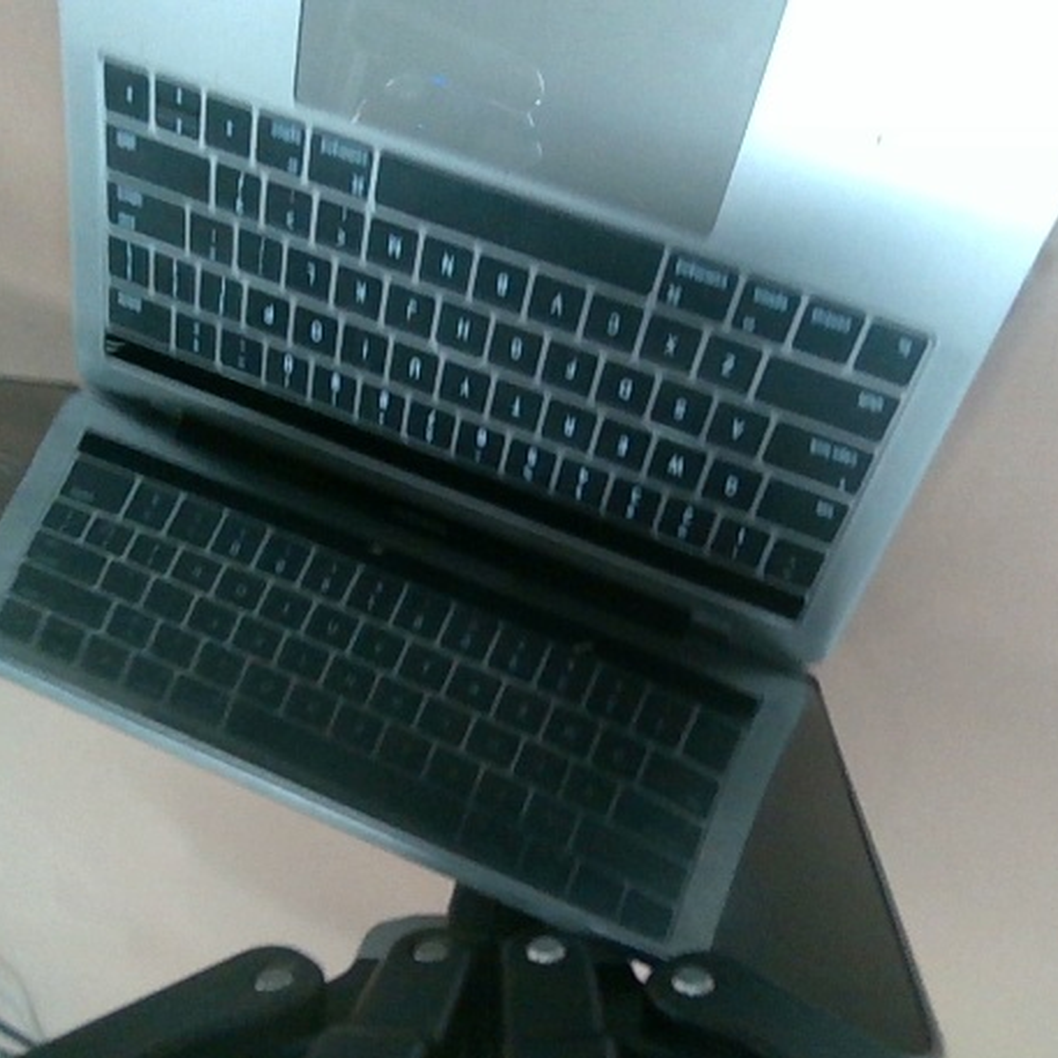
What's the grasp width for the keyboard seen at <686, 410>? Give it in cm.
The keyboard seen at <686, 410>: about 10.1cm.

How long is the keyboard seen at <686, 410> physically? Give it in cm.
I'd guess 27.3cm.

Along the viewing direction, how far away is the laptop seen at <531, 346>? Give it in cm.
I'd estimate 28.9cm.

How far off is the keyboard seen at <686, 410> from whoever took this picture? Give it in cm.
28.4cm.

